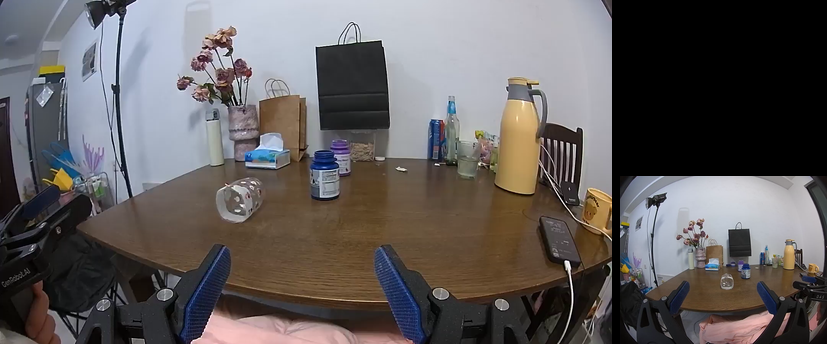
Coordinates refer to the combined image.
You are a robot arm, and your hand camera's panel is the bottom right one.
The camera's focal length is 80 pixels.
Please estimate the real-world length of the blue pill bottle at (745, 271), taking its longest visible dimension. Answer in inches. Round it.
4 inches end to end.
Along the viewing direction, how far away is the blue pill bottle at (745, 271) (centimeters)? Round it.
I'd say 50 centimeters.
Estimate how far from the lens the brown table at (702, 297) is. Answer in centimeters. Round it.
30 centimeters or so.
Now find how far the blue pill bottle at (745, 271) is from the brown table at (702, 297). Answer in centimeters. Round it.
32 centimeters
